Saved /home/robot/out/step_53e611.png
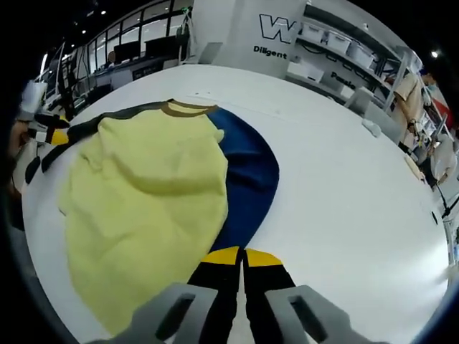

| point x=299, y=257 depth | 5 in |
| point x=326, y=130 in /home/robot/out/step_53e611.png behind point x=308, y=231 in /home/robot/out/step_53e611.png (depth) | 8 in |
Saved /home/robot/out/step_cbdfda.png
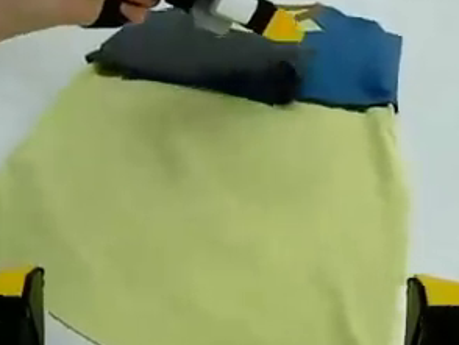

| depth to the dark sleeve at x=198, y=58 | 13 in |
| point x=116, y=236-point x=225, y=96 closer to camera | Point x=116, y=236 |
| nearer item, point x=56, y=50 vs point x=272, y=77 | Point x=272, y=77 |
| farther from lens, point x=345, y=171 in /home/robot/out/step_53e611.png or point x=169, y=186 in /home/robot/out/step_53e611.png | Point x=345, y=171 in /home/robot/out/step_53e611.png |
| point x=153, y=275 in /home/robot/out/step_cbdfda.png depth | 8 in |
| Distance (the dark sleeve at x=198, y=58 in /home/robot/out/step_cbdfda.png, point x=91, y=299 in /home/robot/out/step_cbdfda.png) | 10 in |
